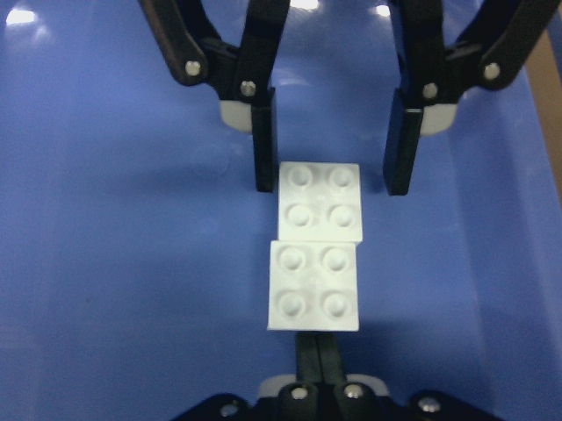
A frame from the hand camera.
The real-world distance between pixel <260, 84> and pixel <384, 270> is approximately 3.5 inches.
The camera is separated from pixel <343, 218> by 6.0 inches.
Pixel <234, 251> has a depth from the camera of 6.6 inches.
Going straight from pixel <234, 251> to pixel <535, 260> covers 4.4 inches.
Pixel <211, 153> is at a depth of 7.0 inches.
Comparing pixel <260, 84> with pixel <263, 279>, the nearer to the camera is pixel <260, 84>.
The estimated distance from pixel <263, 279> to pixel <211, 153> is 2.4 inches.
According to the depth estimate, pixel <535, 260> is 5.7 inches from the camera.
